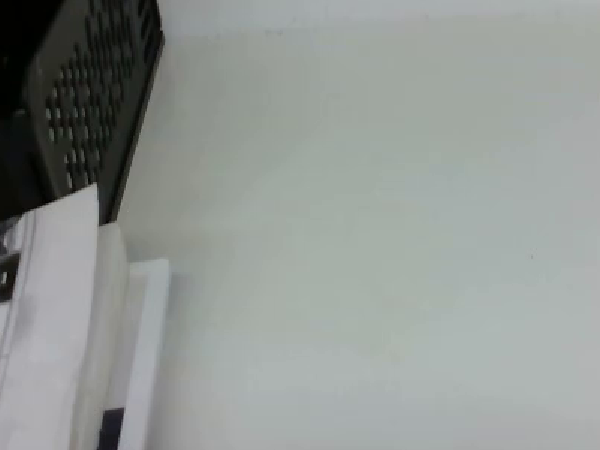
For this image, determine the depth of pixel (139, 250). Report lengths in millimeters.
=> 409 millimeters
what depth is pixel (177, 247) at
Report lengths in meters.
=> 0.409 meters
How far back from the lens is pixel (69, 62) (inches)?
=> 15.1 inches
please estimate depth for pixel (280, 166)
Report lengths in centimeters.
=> 45.7 centimeters
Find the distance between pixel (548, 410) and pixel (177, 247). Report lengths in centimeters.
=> 17.9 centimeters
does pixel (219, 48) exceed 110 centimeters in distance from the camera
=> no
